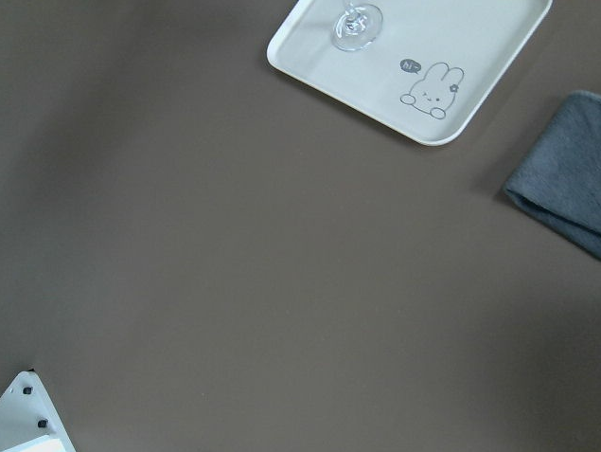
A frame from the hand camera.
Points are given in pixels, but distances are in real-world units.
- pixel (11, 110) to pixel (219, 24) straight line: 512 millimetres.
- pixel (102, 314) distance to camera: 628 millimetres.
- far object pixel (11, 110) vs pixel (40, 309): Pixel (11, 110).
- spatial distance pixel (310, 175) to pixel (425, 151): 140 millimetres.
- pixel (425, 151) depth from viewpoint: 489 millimetres.
